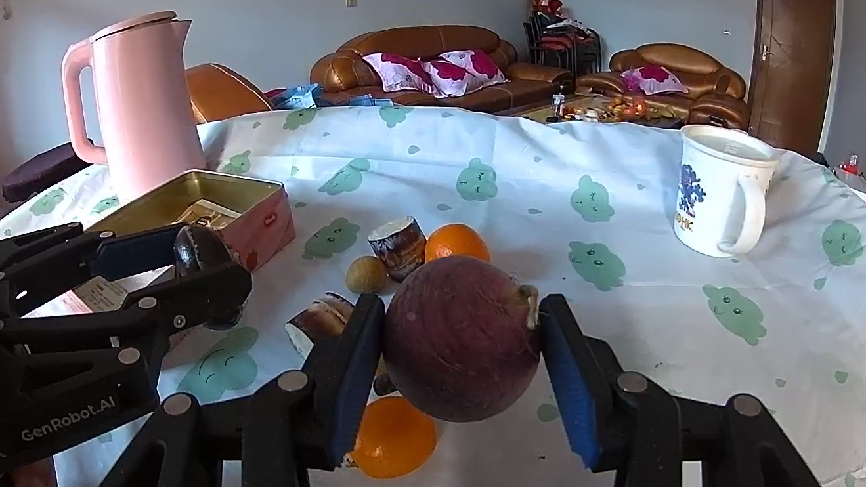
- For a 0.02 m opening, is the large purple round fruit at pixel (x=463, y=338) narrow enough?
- No.
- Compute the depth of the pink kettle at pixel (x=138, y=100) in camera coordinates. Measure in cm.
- 34.6 cm.
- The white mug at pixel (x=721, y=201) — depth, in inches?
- 11.0 in.
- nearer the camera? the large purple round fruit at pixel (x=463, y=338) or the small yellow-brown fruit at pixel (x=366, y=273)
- The large purple round fruit.
